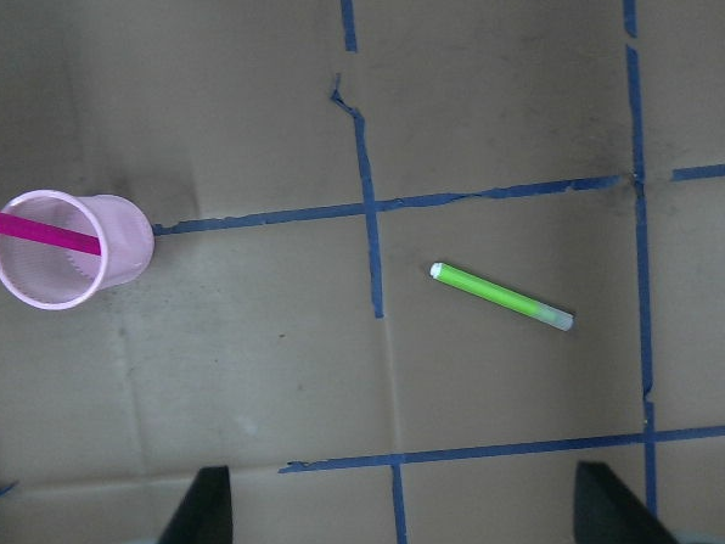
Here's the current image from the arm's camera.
the surface at (260, 256) observed depth (cm): 51.3
the surface at (388, 52) depth (cm): 48.5
measured distance the surface at (707, 309) to the surface at (388, 52) (cm): 36.6
depth of the surface at (5, 495) (cm): 55.6
